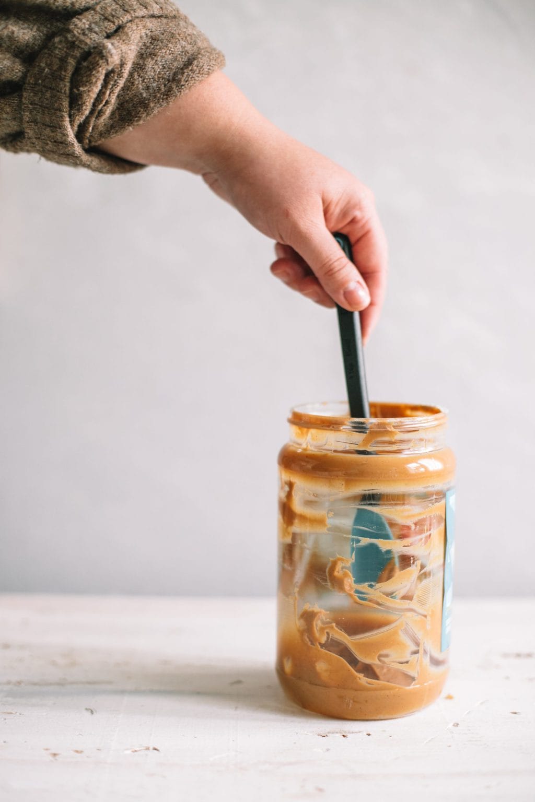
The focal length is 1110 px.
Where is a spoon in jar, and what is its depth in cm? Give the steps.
Position in the image: (359, 409)
Edges: (342, 236), (362, 595)
Size in pixels = √((362 - 342)² + (595 - 236)²) = 360 px
Actual size ≈ 19.2 cm
Distance from the camera = focal length · actual size / size in pixels = 1110 · 19.2 / 360 = 59.2 cm
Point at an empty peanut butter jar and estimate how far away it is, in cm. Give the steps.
Position in the image: (365, 559)
Edges: (361, 718), (371, 405)
Size in pixels = √((371 - 361)² + (718 - 405)²) = 313 px
Actual size ≈ 16.9 cm
Distance from the camera = focal length · actual size / size in pixels = 1110 · 16.9 / 313 = 59.9 cm
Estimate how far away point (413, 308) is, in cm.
81.2
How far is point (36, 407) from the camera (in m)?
0.81
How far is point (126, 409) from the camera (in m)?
0.81
